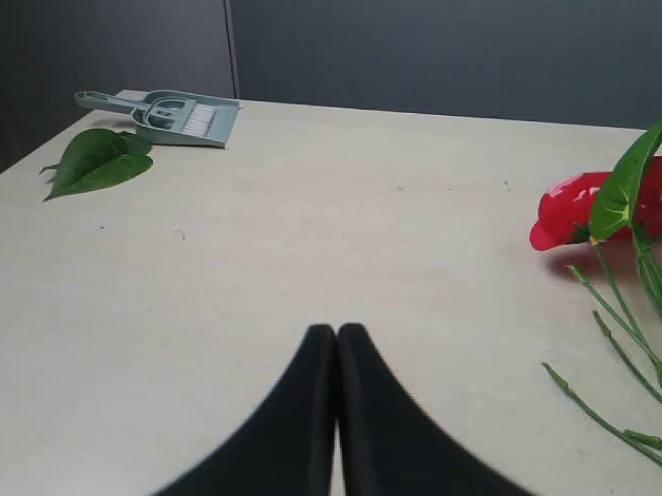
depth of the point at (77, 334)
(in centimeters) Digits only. 34.6
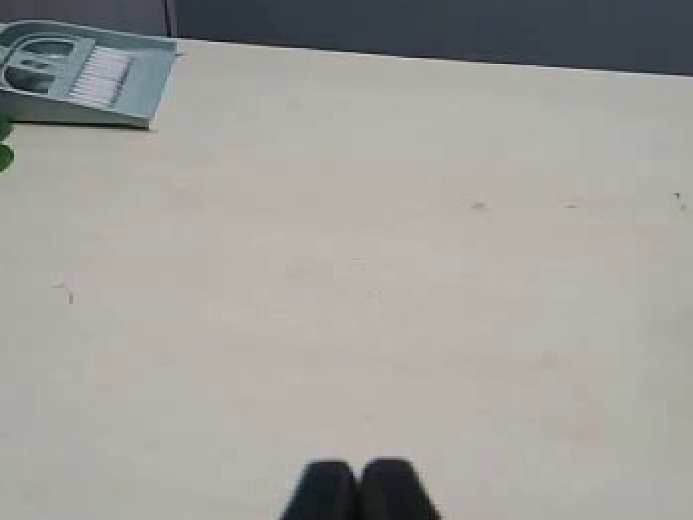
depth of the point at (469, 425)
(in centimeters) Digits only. 36.9
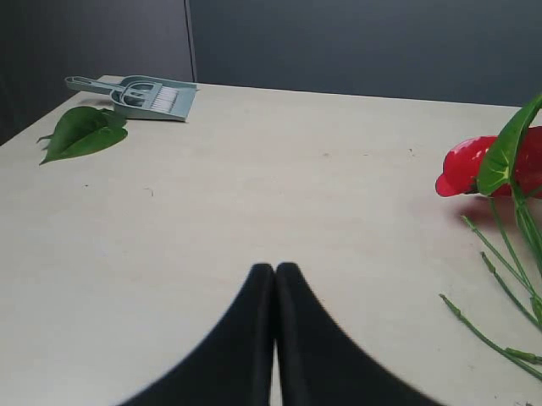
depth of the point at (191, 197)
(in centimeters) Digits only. 42.8
